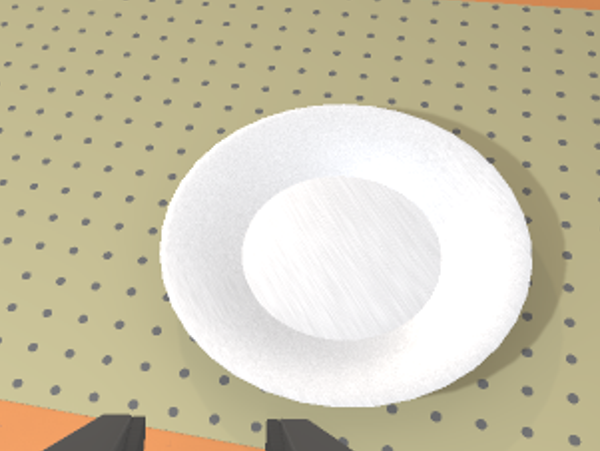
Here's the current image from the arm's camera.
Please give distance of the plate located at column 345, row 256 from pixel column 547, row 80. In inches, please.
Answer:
5.8 in.
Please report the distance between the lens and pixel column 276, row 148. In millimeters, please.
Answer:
344 mm.
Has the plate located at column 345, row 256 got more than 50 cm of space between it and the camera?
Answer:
No.
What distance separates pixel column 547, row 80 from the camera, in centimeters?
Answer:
38.3 cm.
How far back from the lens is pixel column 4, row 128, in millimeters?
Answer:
372 mm.
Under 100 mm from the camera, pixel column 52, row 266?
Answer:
No.
